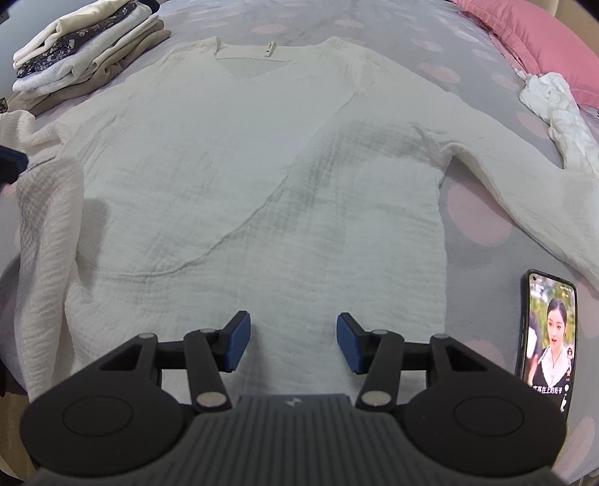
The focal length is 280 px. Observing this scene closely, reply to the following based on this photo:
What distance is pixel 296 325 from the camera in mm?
171

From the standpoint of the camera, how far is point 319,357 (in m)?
0.16

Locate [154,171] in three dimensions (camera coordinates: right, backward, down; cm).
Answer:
(-13.4, -23.7, -7.8)

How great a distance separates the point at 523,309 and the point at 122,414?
0.827 feet

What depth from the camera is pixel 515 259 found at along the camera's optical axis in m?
0.19

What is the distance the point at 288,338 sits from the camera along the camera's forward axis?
0.17m

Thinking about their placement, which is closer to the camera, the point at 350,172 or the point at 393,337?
the point at 393,337

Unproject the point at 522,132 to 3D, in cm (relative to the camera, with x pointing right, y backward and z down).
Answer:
(33.0, -27.8, -17.3)

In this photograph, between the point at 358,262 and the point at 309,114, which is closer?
the point at 358,262

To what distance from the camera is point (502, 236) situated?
0.652ft

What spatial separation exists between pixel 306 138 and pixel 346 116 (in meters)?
0.05

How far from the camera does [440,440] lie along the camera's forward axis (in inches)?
1.60

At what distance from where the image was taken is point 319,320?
17.1 cm

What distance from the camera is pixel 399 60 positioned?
1.184 feet

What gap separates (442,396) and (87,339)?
215 millimetres

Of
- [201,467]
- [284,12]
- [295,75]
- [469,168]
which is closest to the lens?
[201,467]

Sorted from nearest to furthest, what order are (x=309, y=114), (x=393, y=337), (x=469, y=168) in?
1. (x=393, y=337)
2. (x=469, y=168)
3. (x=309, y=114)

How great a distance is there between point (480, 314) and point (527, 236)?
10.7 centimetres

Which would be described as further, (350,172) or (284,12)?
(284,12)

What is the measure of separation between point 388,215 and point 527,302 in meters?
0.14

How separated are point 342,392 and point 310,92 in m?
0.31

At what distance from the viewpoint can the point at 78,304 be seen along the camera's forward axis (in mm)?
169

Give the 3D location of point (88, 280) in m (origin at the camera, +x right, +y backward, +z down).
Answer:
(-0.172, -0.186, 0.024)
